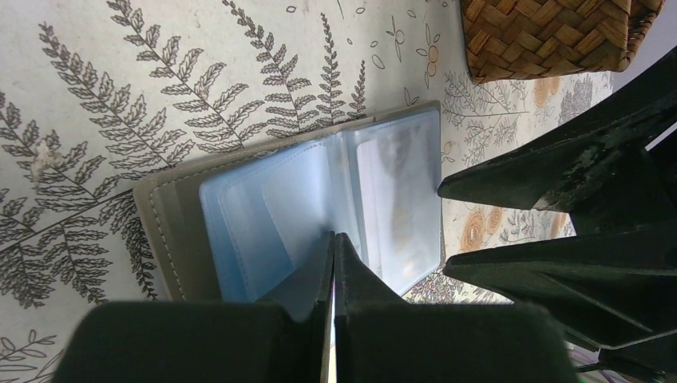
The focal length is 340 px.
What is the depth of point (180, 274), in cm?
10.9
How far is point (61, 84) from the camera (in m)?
0.082
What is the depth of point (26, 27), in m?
0.077
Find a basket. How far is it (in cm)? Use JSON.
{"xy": [534, 39], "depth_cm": 18.3}
